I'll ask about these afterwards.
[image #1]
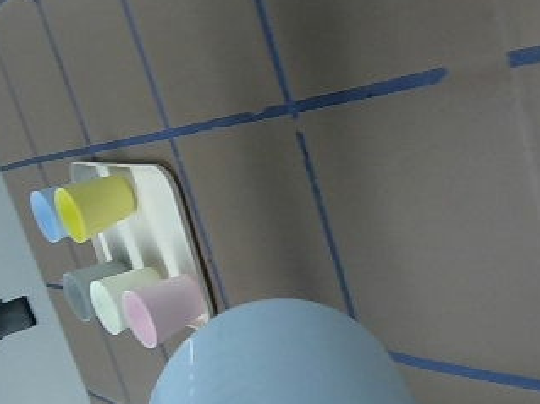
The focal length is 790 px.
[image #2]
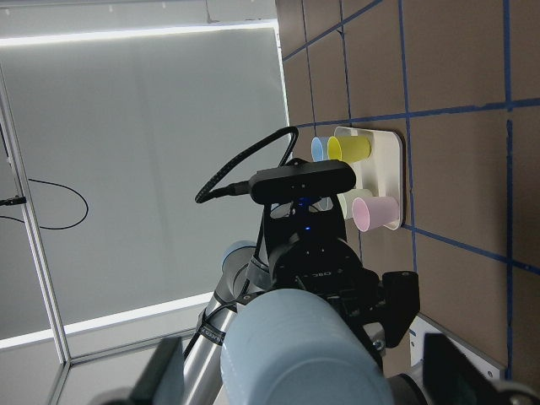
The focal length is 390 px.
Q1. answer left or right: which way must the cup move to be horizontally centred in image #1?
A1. Right

